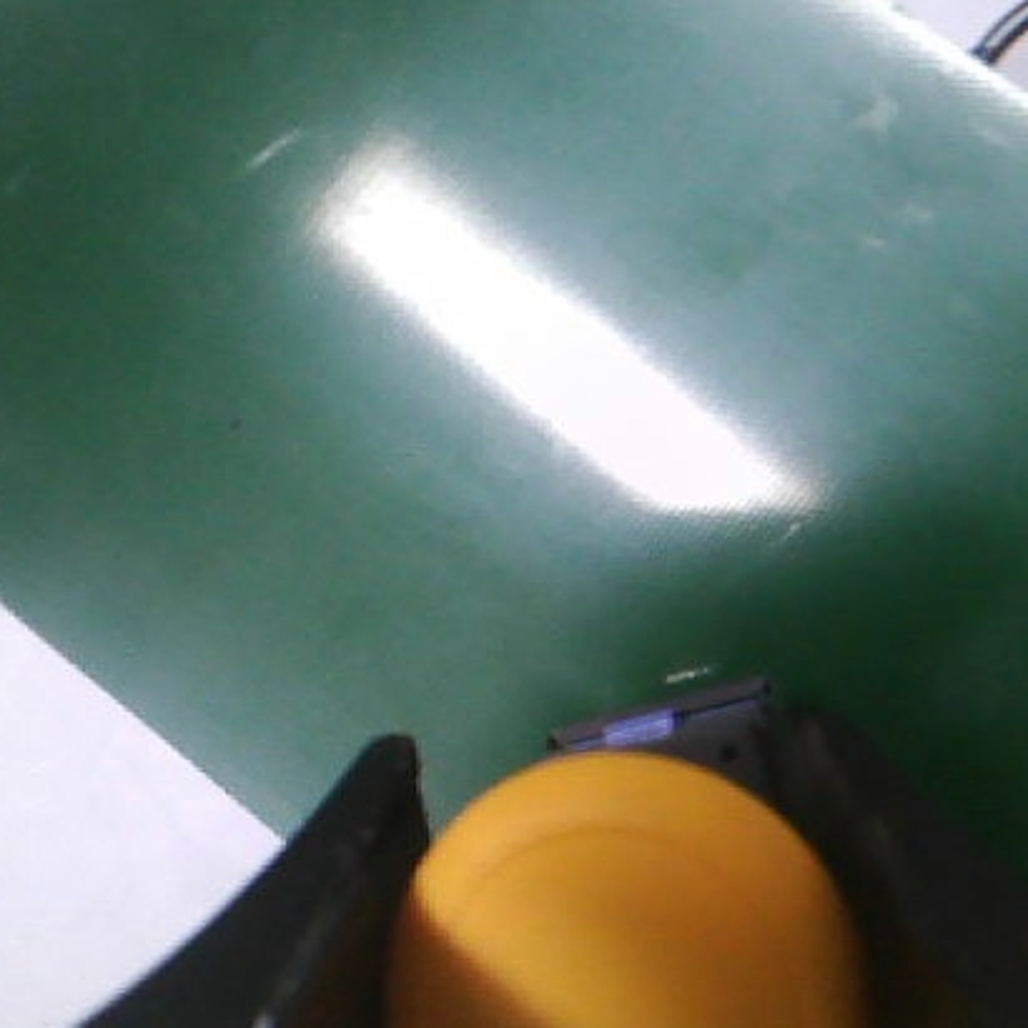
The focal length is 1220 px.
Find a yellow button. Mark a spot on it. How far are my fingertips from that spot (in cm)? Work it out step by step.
Where the fingertips would meet: pixel (622, 825), depth ≈ 11.7 cm
Yellow button: pixel (625, 946), depth ≈ 8.4 cm
Forward = object depth - fingertip depth = 8.4 - 11.7 = -3.3 cm
Right of the fingertips ≈ 0.0 cm
Down from the fingertips ≈ -0.1 cm
Distance = √(forward² + right² + down²) = √((-3.3)² + 0.0² + (-0.1)²) = 3.3 cm
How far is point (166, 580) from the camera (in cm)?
18.6
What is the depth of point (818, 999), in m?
0.085
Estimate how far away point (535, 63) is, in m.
0.179
